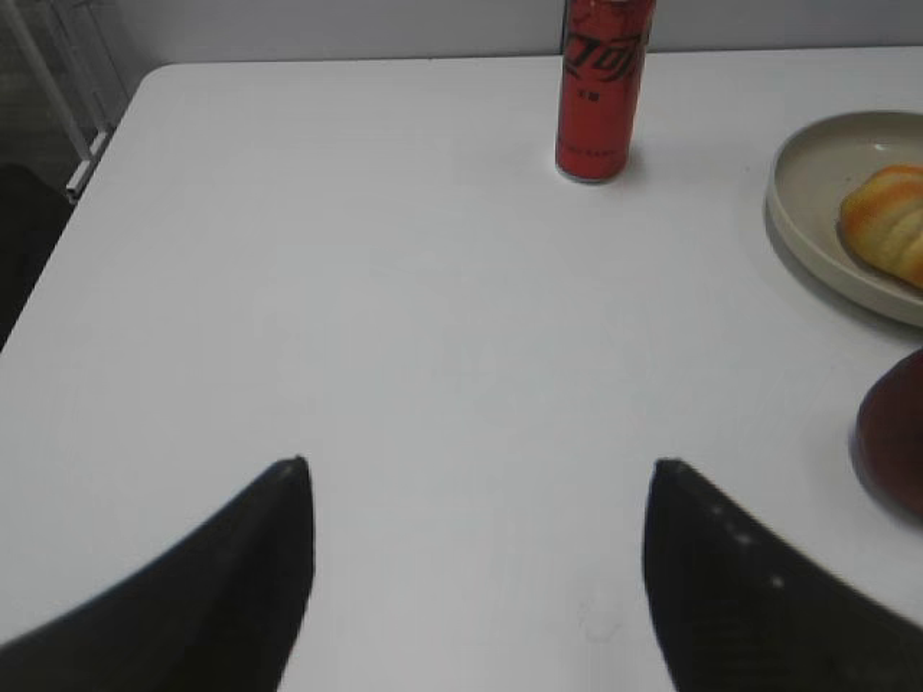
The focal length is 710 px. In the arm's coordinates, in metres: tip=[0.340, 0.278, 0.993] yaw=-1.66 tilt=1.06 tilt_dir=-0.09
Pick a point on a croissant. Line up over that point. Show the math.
Croissant: pixel (890, 219)
Going straight down, the gripper lands: below the image
Gap right in the image ≈ 0.261 m
Gap up in the image ≈ 0.290 m
Image right, in the arm's axes = (cos(yaw), sin(yaw)) = (cos(-1.66), sin(-1.66)) = (-0.089, -0.996)
Image up, in the arm's axes = (-sin(yaw), cos(yaw)) = (0.996, -0.089)
Move = gap right × image right + gap up × image up = 0.261 × (-0.089, -0.996) + 0.290 × (0.996, -0.089) = (0.266, -0.286) m
Goal = tip + move = (0.340, 0.278) + (0.266, -0.286) = (0.606, -0.008) m
Length of the move = √(0.266² + (-0.286)²) = 0.391 m
Already lined up (within 0.02 m)? 0.391 ≥ 0.02, so no
